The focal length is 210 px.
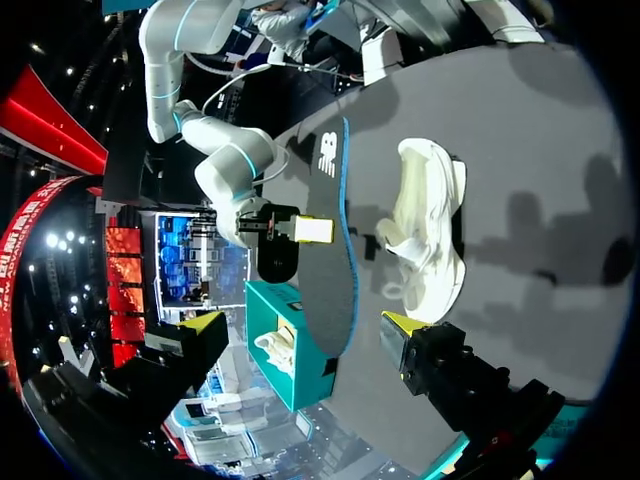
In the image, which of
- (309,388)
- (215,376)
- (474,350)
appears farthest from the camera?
(215,376)

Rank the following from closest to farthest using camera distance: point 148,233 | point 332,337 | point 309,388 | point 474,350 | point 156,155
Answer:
1. point 332,337
2. point 474,350
3. point 309,388
4. point 156,155
5. point 148,233

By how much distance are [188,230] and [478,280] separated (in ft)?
18.521

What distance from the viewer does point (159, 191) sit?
1.862 m

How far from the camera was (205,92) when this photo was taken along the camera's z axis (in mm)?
1865

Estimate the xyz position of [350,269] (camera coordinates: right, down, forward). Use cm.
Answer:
(3.2, 2.6, 17.9)

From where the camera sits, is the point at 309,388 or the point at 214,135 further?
the point at 309,388

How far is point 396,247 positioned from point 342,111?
19.18 inches

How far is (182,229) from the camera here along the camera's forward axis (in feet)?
15.206

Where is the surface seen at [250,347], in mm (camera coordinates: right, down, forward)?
(-244, 423, 728)

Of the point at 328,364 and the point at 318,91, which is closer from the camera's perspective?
the point at 328,364

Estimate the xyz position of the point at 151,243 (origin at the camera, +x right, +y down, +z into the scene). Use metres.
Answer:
(-4.217, 0.106, 4.367)

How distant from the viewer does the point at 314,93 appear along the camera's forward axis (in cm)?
187.2

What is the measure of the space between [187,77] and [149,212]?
3.937 m

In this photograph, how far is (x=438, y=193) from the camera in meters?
0.233

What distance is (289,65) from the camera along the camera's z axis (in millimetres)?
1253

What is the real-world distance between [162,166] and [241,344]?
3469 mm

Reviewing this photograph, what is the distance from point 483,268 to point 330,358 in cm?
42.7

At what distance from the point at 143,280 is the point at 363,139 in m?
6.130

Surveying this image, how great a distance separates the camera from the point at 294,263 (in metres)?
0.308

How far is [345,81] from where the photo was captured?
1.526 metres

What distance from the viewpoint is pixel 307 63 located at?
1.210 metres

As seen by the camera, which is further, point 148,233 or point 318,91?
point 148,233
